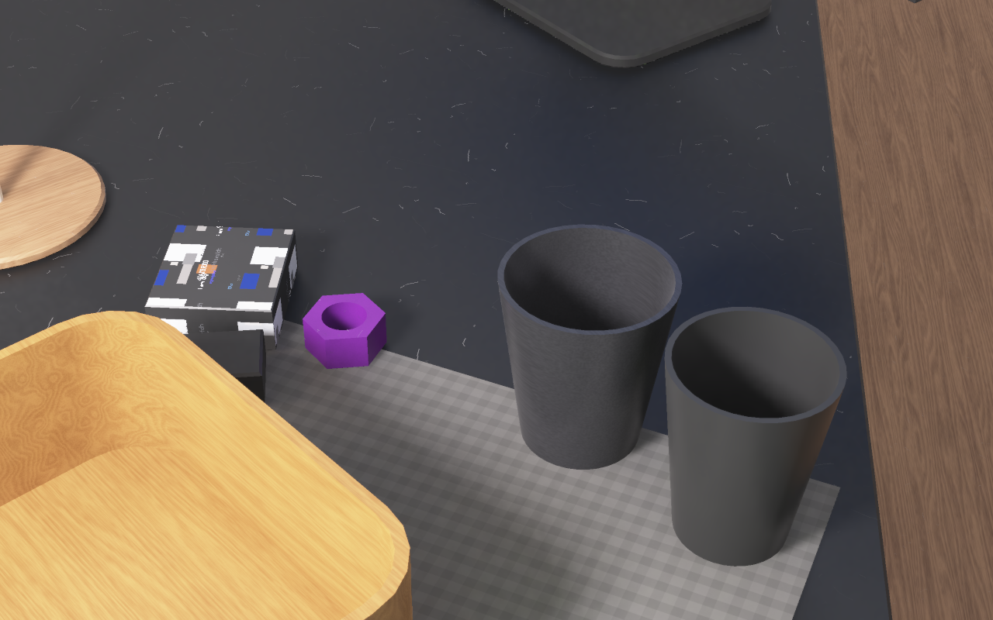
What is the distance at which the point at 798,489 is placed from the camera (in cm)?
64.7

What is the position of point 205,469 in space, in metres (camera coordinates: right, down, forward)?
(-0.140, 0.077, 0.704)

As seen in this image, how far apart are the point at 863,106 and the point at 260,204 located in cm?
173.0

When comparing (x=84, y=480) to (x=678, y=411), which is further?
(x=84, y=480)

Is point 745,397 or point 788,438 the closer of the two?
point 788,438

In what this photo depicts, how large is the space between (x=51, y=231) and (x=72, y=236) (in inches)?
0.52

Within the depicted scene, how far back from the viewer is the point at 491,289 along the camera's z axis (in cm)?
83.9

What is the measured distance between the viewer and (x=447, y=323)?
0.81m

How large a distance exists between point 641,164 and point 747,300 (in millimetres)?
151

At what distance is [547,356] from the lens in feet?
2.20

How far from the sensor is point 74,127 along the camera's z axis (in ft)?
3.20

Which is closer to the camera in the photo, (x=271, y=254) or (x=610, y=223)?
(x=271, y=254)

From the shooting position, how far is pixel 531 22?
1.10 metres

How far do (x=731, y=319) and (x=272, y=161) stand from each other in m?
0.39

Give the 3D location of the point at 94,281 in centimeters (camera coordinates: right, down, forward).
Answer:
(-23.2, -1.6, 84.0)

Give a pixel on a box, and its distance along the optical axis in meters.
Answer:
[226,280], 0.796 meters

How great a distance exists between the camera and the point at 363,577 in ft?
2.02

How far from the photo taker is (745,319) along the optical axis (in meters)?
0.66
